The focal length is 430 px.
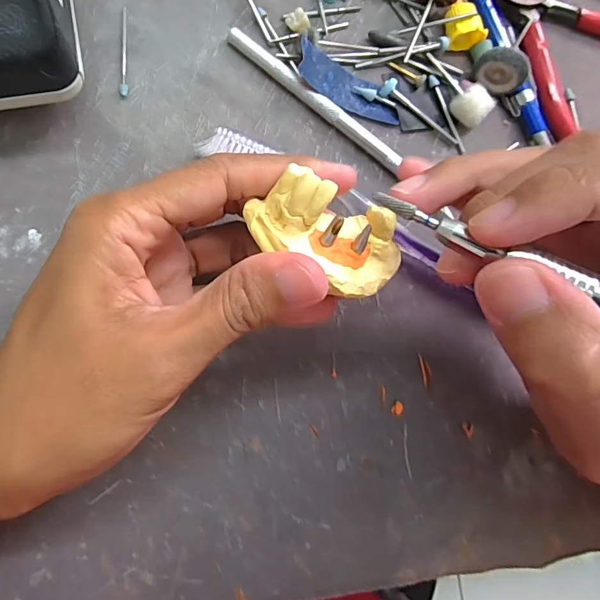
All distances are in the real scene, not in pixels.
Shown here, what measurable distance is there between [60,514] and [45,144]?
15.8 centimetres

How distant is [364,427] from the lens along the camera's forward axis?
8.25 inches

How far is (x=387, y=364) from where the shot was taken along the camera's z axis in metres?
0.212

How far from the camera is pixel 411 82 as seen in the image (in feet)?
0.698

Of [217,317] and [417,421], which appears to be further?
[417,421]

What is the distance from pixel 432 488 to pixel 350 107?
17.9 cm

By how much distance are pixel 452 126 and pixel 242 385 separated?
0.163 metres

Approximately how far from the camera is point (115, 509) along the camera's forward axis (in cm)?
18.1

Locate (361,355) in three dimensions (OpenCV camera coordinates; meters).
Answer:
(0.025, 0.023, 0.209)

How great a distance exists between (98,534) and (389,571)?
124 millimetres

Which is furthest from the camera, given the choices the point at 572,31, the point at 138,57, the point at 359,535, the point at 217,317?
the point at 572,31

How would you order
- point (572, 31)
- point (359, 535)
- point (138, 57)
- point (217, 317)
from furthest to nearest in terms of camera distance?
point (572, 31) > point (359, 535) > point (138, 57) > point (217, 317)

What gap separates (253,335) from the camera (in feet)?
0.641

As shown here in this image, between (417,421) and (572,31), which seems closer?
(417,421)

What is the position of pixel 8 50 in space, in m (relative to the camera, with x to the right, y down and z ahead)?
(-0.100, -0.085, 0.119)

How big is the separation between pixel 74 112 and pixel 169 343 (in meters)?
0.129

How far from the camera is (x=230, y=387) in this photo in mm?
193

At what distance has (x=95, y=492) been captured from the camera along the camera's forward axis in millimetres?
179

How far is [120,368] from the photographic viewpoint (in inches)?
4.55

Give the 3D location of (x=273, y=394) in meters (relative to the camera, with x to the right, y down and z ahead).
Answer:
(-0.015, 0.040, 0.198)

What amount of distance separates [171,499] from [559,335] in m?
0.156

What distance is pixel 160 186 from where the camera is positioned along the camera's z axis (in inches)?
4.99
